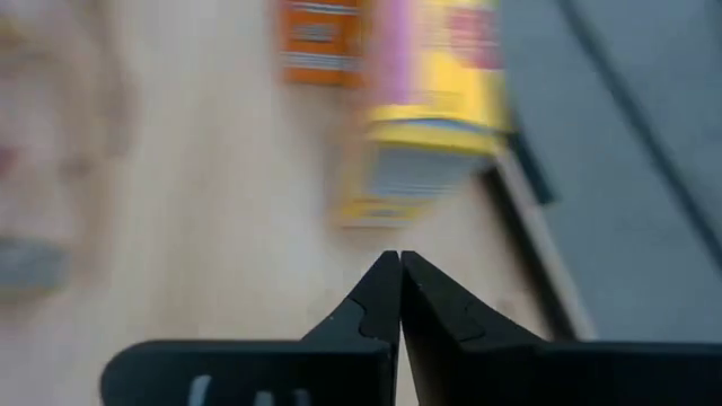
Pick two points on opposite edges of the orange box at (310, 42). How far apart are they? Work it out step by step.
Real size ≈ 3.5 cm
Opposite edges: (283, 42), (346, 42)
Size in pixels = 346 − 283 = 63 px
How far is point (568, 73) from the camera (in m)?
1.558
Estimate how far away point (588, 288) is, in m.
1.313
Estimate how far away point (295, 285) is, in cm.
20.5
